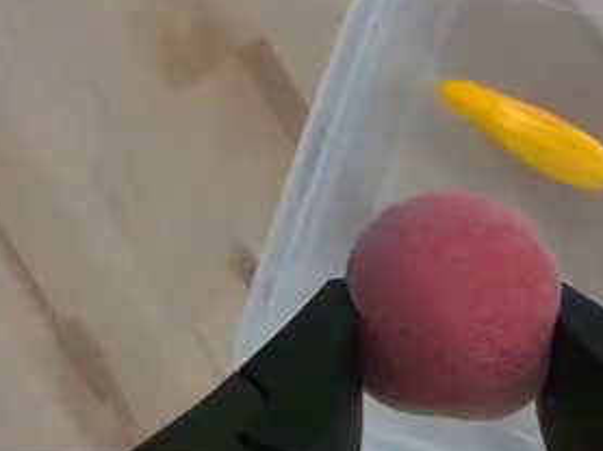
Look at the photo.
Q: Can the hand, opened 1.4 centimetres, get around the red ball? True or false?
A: false
